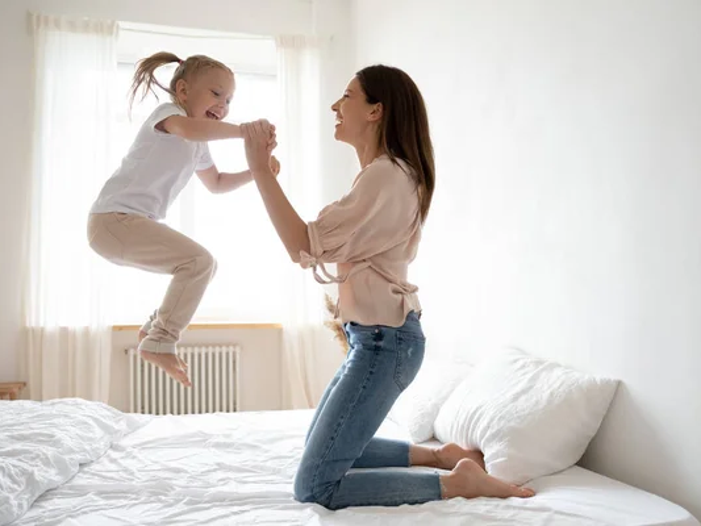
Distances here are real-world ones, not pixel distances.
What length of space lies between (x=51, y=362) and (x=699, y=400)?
320 centimetres

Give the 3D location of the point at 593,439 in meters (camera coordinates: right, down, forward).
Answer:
(0.68, 0.50, 1.86)

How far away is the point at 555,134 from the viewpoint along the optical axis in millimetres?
2086

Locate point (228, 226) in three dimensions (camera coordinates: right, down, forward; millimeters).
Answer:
(-785, -232, 4202)

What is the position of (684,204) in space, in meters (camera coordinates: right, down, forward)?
(0.79, -0.14, 1.57)

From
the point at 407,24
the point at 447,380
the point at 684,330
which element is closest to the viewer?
the point at 684,330

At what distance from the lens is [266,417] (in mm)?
2522

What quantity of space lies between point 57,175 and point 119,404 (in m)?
1.36

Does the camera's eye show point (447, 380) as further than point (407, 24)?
No

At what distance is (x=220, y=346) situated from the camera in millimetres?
3936

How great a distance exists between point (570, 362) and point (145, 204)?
4.38ft

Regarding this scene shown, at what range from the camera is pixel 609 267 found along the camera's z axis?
1.83 meters

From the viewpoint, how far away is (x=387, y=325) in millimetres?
1587

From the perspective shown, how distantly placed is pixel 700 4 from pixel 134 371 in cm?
329

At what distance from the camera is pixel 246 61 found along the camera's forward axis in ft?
14.2

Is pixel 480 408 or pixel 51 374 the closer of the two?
pixel 480 408

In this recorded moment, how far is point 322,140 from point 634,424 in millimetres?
2867

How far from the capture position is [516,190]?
2.30 m

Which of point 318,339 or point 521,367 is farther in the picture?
point 318,339

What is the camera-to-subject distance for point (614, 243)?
181 cm

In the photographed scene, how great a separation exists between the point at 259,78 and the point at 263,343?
5.78ft

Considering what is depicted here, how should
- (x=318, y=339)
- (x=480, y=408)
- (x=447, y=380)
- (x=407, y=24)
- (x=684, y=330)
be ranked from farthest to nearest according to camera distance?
1. (x=318, y=339)
2. (x=407, y=24)
3. (x=447, y=380)
4. (x=480, y=408)
5. (x=684, y=330)

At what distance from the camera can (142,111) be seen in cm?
404
